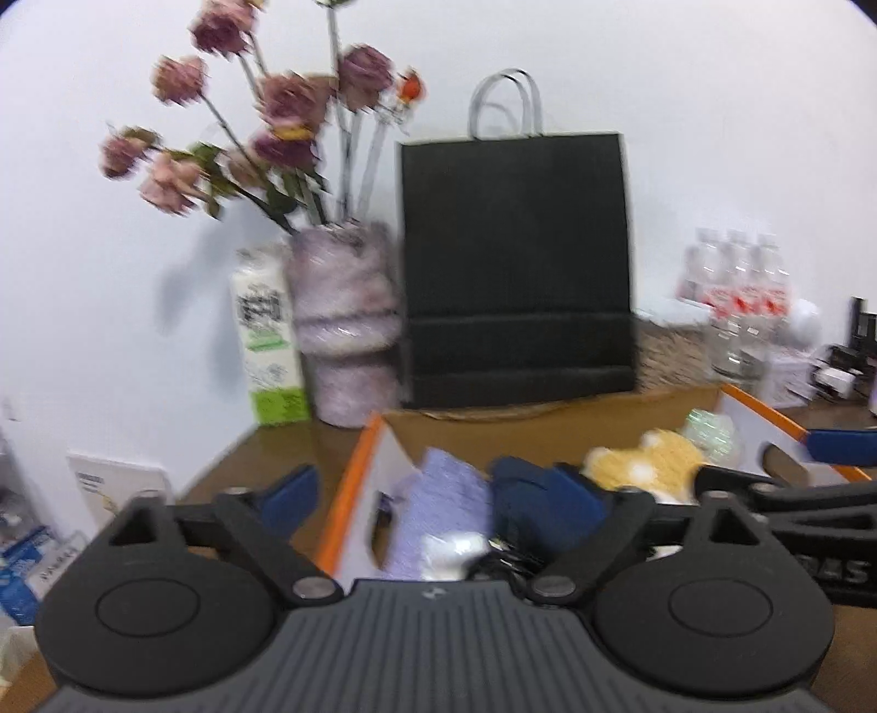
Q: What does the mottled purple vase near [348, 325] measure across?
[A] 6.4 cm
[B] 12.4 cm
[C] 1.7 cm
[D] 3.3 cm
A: [B] 12.4 cm
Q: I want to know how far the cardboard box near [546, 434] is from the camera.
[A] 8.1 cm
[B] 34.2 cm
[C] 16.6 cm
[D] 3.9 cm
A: [B] 34.2 cm
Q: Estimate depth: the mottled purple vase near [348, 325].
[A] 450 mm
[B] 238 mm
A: [A] 450 mm
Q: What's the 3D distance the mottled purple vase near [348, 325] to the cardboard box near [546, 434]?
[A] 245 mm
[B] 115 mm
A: [A] 245 mm
